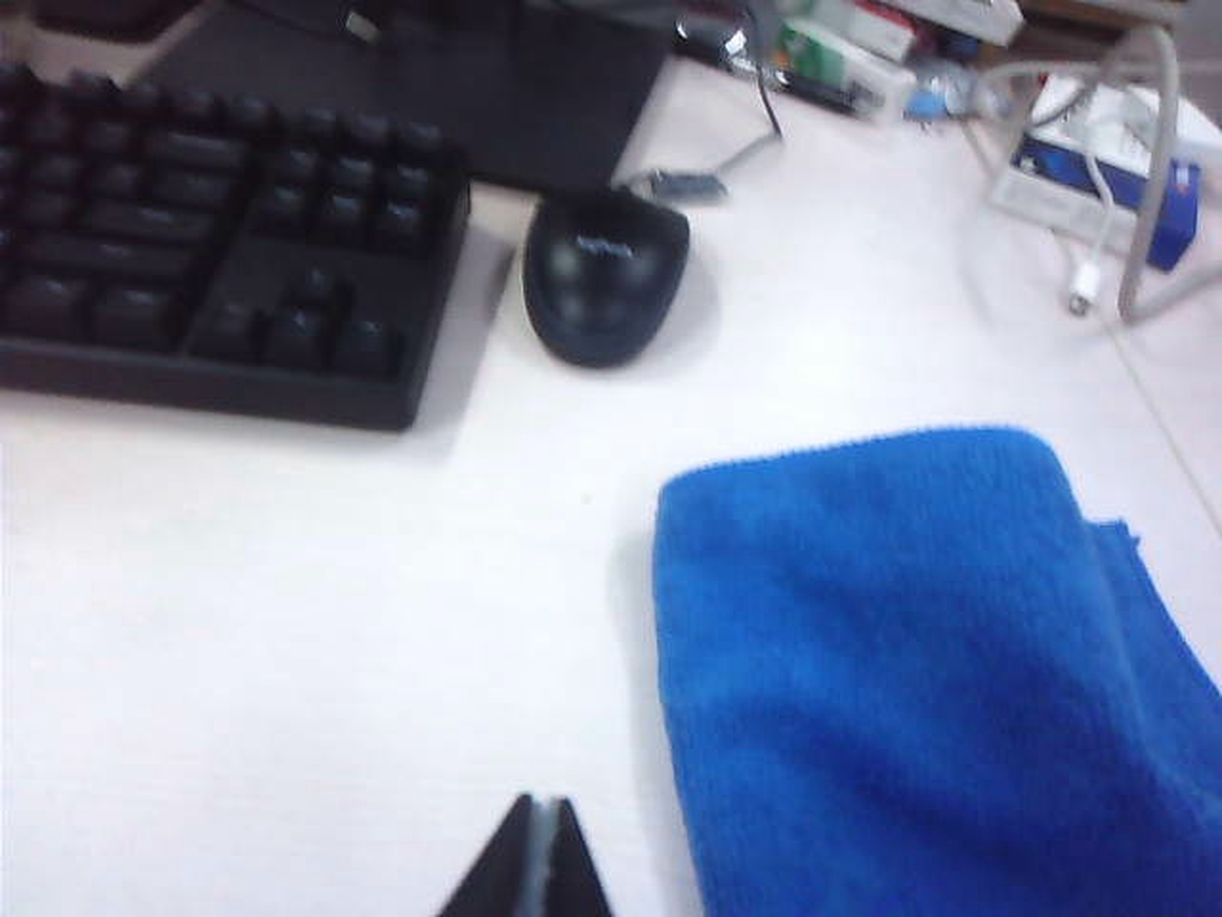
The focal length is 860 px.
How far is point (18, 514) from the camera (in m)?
0.235
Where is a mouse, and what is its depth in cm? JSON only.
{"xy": [604, 258], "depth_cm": 30.9}
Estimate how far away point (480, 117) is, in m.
0.423
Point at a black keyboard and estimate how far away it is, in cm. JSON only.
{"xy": [210, 253], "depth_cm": 27.9}
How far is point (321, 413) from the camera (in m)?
0.265
